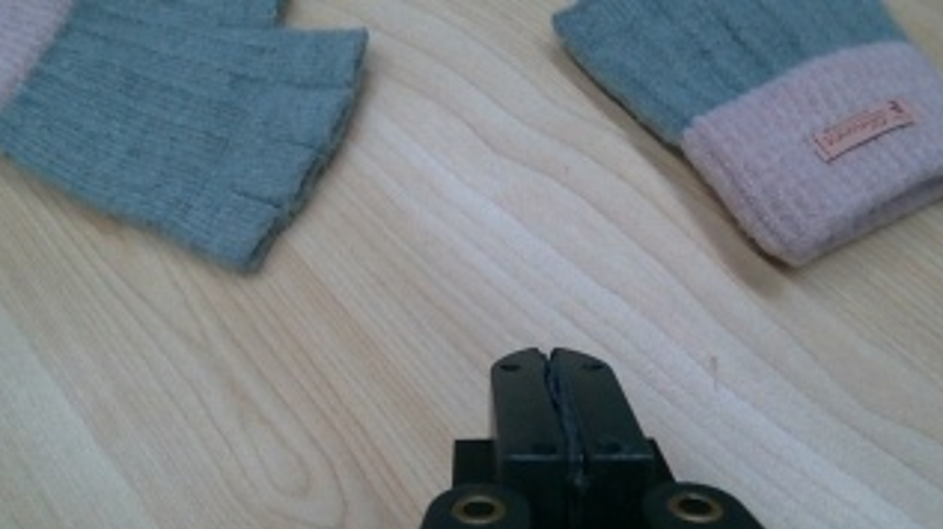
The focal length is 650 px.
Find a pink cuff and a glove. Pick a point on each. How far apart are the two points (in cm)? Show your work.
Pink cuff: pixel (852, 141), depth ≈ 18.0 cm
Glove: pixel (816, 120), depth ≈ 18.4 cm
Gap in the image plane ≈ 1.1 cm
Depth gap = 18.4 - 18.0 = 0.4 cm
Distance = √(gap in the image plane² + depth gap²) = √(1.1² + 0.4²) = 1.2 cm
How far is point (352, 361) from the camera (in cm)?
18.4
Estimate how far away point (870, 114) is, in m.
0.183
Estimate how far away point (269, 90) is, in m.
0.210
